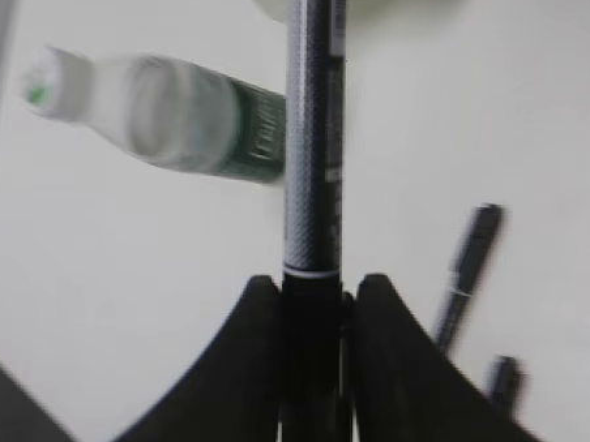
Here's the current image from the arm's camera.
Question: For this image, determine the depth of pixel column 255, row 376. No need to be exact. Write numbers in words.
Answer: Eighty-six millimetres.

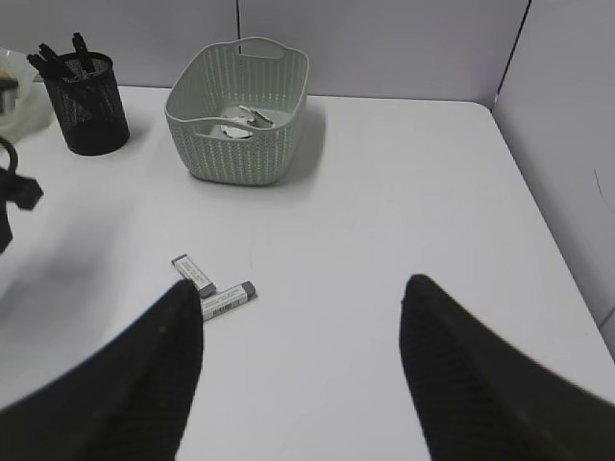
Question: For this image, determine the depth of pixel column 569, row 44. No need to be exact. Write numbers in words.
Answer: Five hundred thirty-three millimetres.

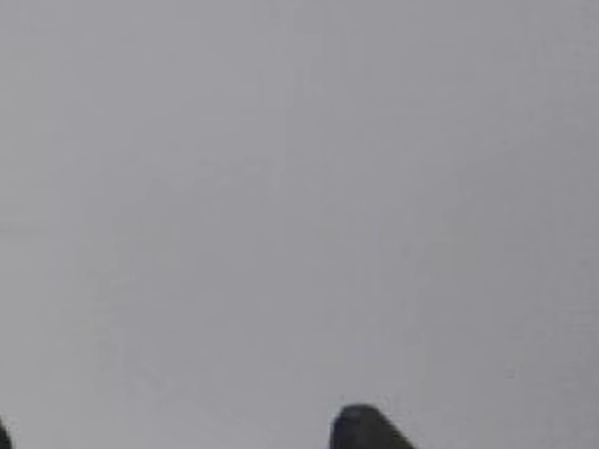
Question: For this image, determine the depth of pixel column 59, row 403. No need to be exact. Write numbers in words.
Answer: Two hundred seventy-seven millimetres.

